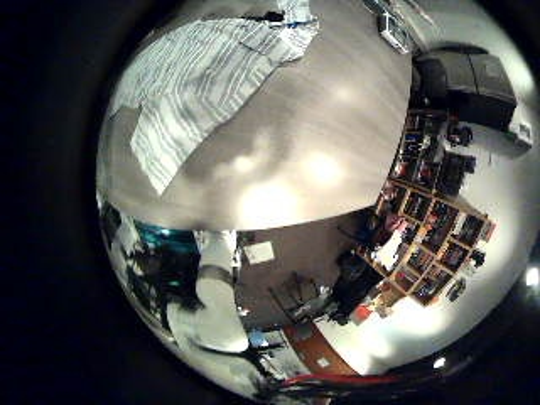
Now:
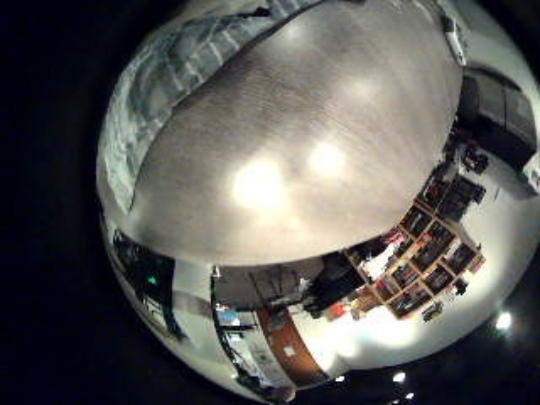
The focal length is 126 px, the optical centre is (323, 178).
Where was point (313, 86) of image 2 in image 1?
[283, 114]
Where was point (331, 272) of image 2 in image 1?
[347, 273]
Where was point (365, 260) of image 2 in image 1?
[374, 251]
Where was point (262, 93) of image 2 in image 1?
[262, 121]
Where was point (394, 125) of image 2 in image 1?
[337, 121]
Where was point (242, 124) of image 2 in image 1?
[256, 135]
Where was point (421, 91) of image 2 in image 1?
[354, 93]
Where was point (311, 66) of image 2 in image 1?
[280, 105]
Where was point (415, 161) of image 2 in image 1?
[370, 140]
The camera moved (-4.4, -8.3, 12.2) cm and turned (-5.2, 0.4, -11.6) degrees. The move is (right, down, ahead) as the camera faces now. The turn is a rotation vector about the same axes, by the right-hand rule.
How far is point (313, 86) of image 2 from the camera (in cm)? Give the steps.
In image 1: (283, 114)
Lens distortion: too large to triangulate
Depth ~ 10.0 cm
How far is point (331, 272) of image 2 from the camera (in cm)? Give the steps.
In image 1: (347, 273)
Lens distortion: too large to triangulate
Depth ~ 163.1 cm
